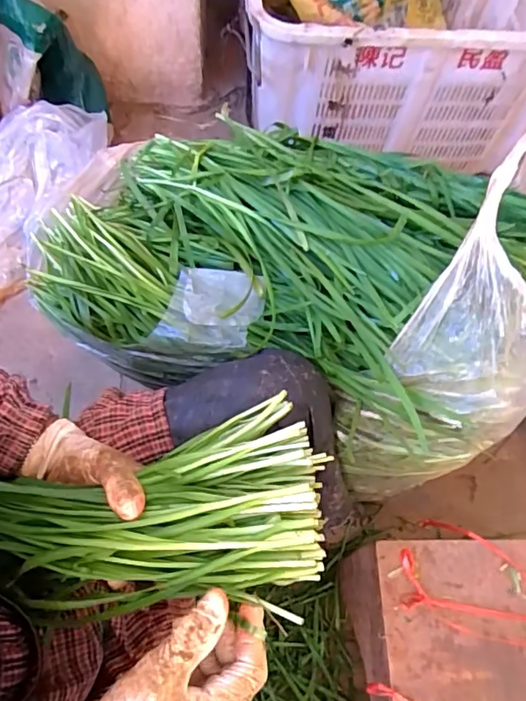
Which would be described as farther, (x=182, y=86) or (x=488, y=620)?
(x=182, y=86)

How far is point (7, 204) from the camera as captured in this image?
1.036 metres

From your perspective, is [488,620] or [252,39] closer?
[488,620]

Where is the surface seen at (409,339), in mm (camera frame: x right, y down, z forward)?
(139, -9, 511)

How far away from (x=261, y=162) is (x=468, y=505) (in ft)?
2.307

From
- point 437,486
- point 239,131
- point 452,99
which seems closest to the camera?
point 239,131

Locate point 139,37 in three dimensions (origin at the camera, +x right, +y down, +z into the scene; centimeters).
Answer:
(-27.4, -68.1, 120.0)

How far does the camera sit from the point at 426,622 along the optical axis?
23.11 inches

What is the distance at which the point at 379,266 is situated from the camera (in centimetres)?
54.6

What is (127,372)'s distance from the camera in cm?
60.5

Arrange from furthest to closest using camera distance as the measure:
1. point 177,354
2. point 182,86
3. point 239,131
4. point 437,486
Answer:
point 182,86 > point 437,486 > point 239,131 > point 177,354

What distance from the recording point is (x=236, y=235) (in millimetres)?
592

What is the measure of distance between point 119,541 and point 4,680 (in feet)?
0.503

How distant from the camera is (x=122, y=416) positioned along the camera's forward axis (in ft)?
1.609

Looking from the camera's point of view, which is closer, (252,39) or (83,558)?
(83,558)

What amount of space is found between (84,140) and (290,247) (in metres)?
0.649

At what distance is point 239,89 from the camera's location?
1.363 m

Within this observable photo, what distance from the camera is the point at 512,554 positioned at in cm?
62.9

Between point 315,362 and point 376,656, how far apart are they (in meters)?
0.408

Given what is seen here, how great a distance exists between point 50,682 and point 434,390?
0.444 m

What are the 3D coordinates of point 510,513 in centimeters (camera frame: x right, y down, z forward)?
(44.9, 29.9, 95.4)

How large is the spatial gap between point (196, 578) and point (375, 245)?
1.195 feet

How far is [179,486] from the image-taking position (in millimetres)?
387
